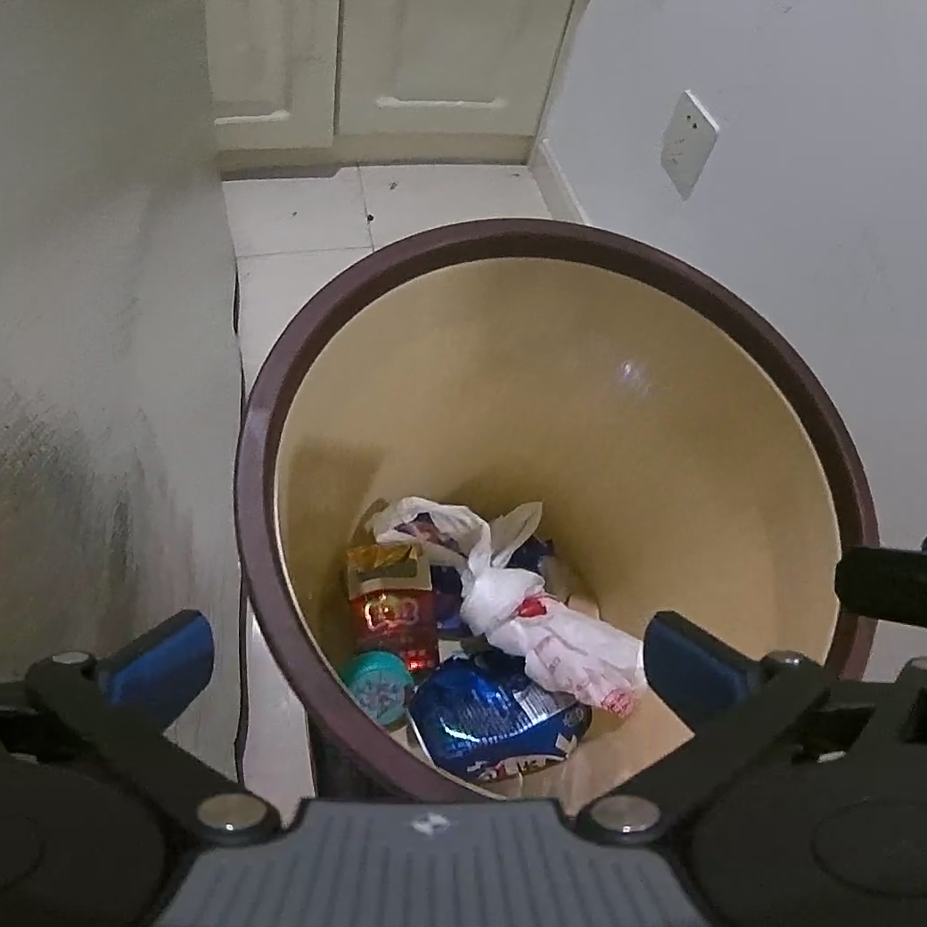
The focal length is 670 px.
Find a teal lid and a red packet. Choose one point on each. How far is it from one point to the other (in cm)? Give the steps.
Teal lid: at (377, 692), depth ≈ 37.8 cm
Red packet: at (395, 616), depth ≈ 40.0 cm
Offset across the image ≈ 4.3 cm
Depth offset = 40.0 − 37.8 = 2.2 cm
Total distance = √(offset across the image² + depth offset²) = √(4.3² + 2.2²) = 4.8 cm
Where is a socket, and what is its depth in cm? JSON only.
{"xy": [689, 143], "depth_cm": 67.0}
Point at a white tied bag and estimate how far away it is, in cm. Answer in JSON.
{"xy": [546, 616], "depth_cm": 39.0}
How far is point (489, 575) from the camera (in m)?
0.40
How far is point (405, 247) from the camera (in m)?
0.26
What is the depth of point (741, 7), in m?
0.52
